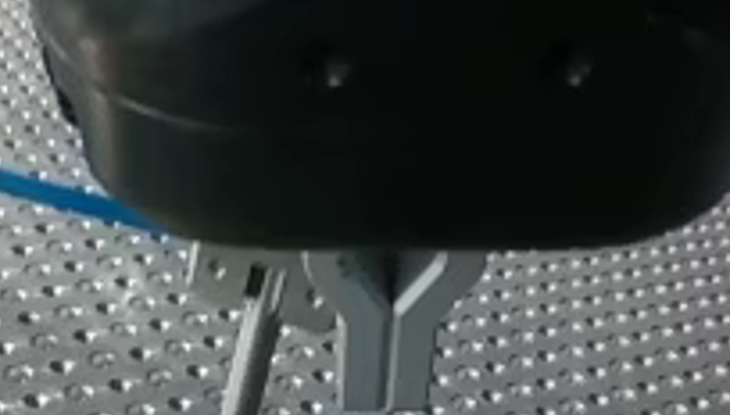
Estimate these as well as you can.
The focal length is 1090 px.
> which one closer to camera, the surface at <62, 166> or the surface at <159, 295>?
the surface at <159, 295>
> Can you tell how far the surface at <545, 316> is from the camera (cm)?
45.6 centimetres
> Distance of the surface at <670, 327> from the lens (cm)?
47.7 centimetres
